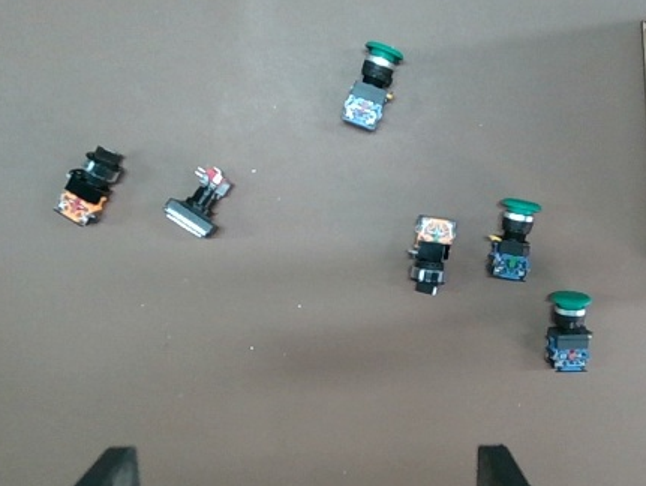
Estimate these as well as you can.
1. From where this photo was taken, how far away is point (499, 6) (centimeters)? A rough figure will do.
56
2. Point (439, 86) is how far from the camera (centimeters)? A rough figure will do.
57
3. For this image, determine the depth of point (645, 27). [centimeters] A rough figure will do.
55
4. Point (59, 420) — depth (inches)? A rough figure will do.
25
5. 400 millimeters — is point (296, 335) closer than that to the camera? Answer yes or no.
No
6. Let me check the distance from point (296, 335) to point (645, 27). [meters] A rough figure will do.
0.46
